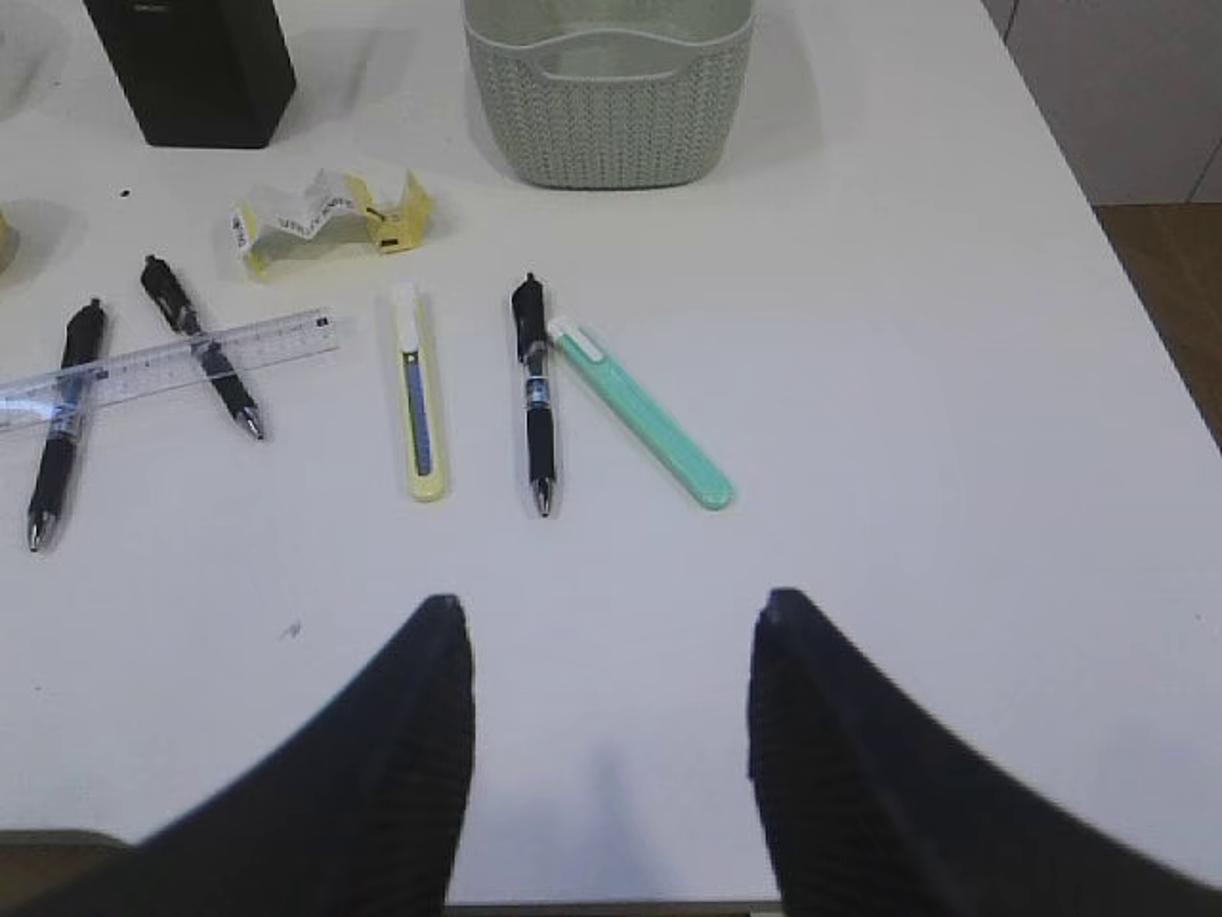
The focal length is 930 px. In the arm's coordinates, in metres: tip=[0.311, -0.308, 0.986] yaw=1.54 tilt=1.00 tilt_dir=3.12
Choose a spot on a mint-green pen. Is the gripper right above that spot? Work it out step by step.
Mint-green pen: at (596, 363)
Going straight down, the gripper lands at: (603, 867)
Offset right in the picture ~ -0.001 m
Offset up in the picture ~ 0.212 m
Picture right, in the arm's axes = (cos(yaw), sin(yaw)) = (cos(1.54), sin(1.54)) = (0.031, 1.000)
Picture up, in the arm's axes = (-sin(yaw), cos(yaw)) = (-1.000, 0.031)
Move = offset right * picture right + offset up * picture up = -0.001 * (0.031, 1.000) + 0.212 * (-1.000, 0.031) = (-0.212, 0.006) m
Goal = tip + move = (0.311, -0.308) + (-0.212, 0.006) = (0.099, -0.302) m
Distance to move = sqrt((-0.212)**2 + 0.006**2) = 0.212 m
Lined up (within 0.02 m)? 0.212 >= 0.02, so no
